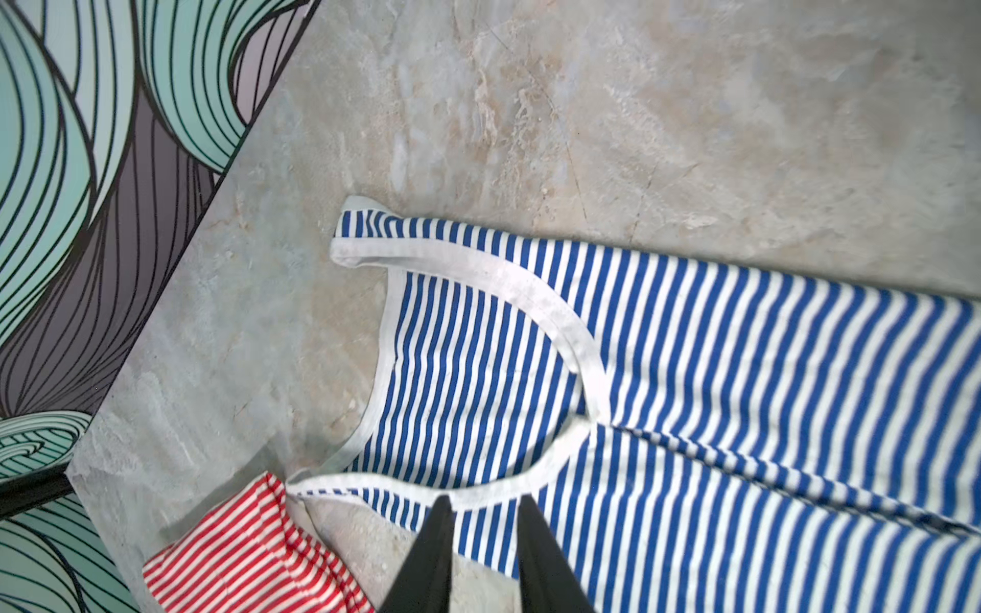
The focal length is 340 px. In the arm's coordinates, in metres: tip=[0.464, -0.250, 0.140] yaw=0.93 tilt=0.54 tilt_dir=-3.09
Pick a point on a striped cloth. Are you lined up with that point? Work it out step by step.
Striped cloth: pixel (247, 563)
Spot straight below the gripper: (556, 383)
Gap right in the picture ≈ -0.259 m
Gap up in the picture ≈ -0.162 m
Picture right, in the arm's axes = (cos(yaw), sin(yaw)) = (cos(0.93), sin(0.93)) = (0.598, 0.802)
Picture up, in the arm's axes = (-sin(yaw), cos(yaw)) = (-0.802, 0.598)
Move = gap right * picture right + gap up * picture up = -0.259 * (0.598, 0.802) + (-0.162) * (-0.802, 0.598) = (-0.025, -0.305) m
Target = tip + move = (0.464, -0.250) + (-0.025, -0.305) = (0.439, -0.555) m
Distance to move = sqrt((-0.025)^2 + (-0.305)^2) = 0.306 m
Lined up (within 0.02 m)? 0.306 >= 0.02, so no
